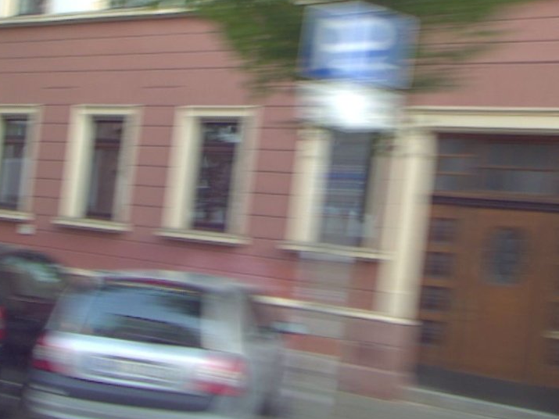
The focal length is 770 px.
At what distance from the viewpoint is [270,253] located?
11.1 metres

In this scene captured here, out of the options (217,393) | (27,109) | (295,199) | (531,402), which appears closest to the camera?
(217,393)

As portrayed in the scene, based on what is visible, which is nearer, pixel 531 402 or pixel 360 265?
pixel 531 402

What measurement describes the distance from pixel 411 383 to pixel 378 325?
2.80 ft

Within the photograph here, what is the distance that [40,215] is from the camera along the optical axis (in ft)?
43.1

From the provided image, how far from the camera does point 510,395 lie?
970 cm

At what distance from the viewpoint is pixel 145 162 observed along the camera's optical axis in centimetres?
1226

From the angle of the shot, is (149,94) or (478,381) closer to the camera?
(478,381)

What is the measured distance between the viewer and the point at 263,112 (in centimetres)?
1141

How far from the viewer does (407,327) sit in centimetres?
1025

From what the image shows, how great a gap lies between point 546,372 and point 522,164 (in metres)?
2.49

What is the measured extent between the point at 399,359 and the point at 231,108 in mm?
4341

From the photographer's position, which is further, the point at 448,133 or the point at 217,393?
the point at 448,133

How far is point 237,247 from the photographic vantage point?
11317 millimetres

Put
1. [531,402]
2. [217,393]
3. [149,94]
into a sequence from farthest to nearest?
[149,94]
[531,402]
[217,393]

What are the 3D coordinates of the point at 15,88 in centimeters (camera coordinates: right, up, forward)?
(-476, 208, 1374)

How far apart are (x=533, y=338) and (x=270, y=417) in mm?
3655

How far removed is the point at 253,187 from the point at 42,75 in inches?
188

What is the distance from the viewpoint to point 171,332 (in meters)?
5.57

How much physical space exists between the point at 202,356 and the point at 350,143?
5.74 feet

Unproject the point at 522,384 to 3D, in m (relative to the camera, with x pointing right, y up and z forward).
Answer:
(2.99, -2.10, 9.65)

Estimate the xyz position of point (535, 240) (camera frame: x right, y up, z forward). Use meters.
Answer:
(3.14, -0.38, 9.82)

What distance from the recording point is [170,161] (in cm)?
1203
